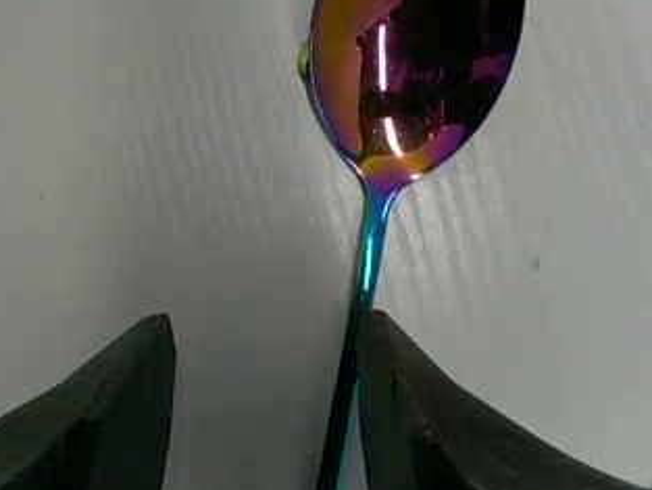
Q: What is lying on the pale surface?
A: A shiny multicolored spoon.
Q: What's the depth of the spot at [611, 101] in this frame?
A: 16.8 cm
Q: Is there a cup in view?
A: No, there isn't.
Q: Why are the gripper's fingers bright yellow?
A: The gripper's fingers aren't yellow; they are dark, nearly black.
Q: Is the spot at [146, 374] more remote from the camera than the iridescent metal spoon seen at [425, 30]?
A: no
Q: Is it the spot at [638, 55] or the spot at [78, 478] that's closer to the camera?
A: the spot at [78, 478]
